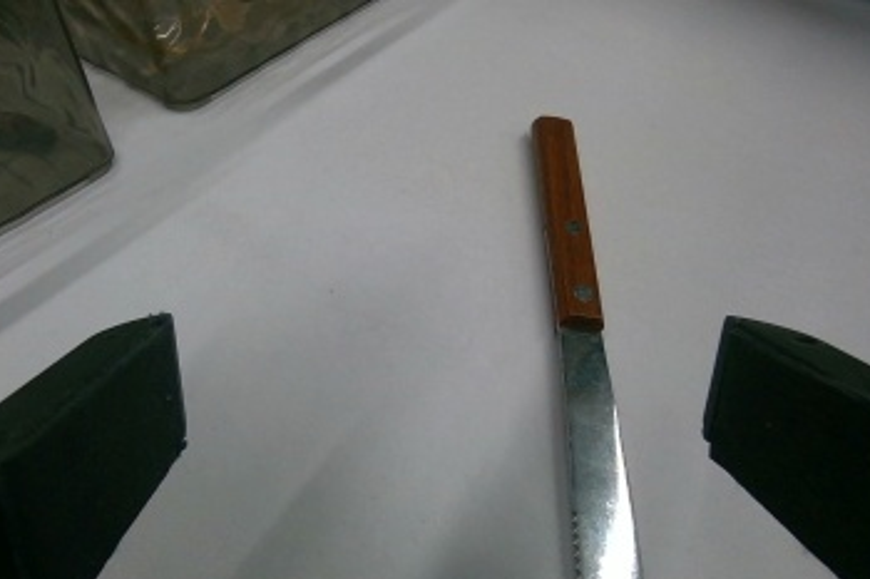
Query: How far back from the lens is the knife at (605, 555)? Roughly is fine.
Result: 12 cm
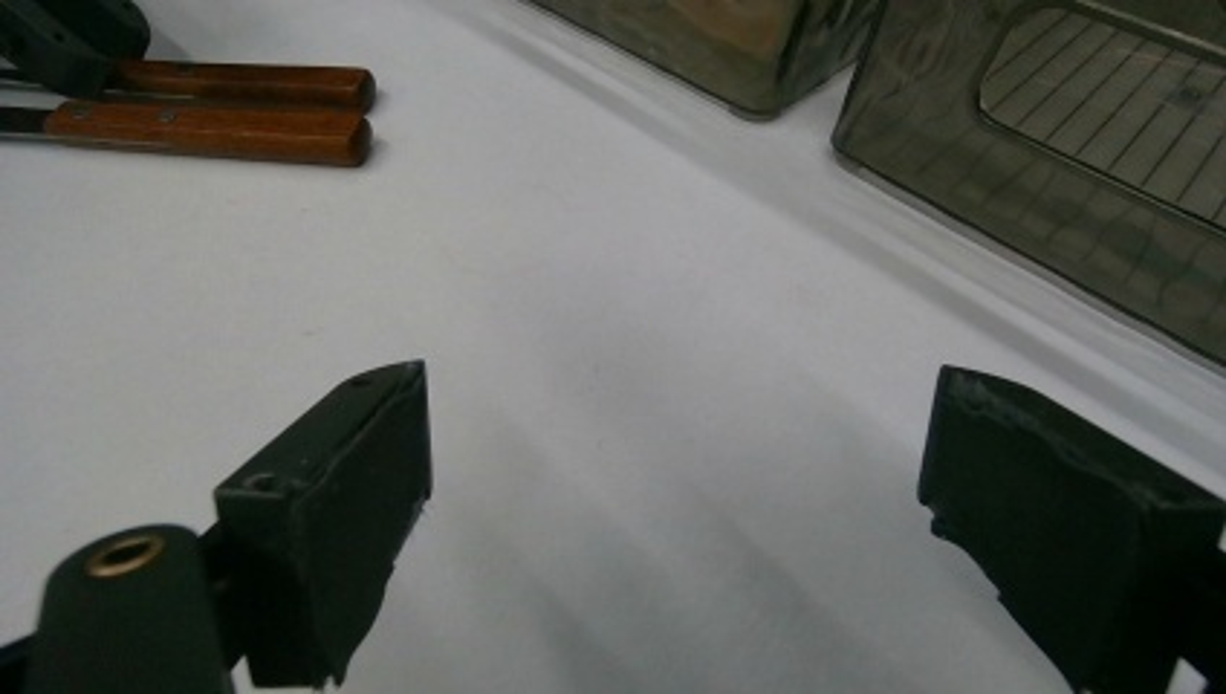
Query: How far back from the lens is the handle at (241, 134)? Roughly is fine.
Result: 19 cm
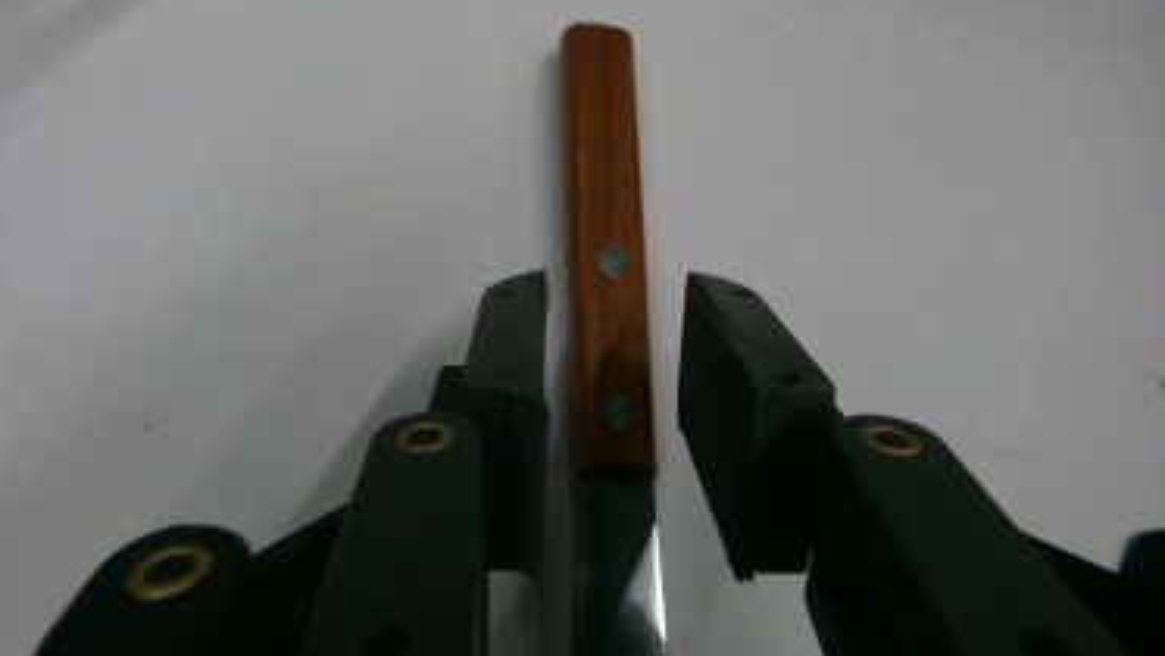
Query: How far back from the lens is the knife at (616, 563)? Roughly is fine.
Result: 9 cm
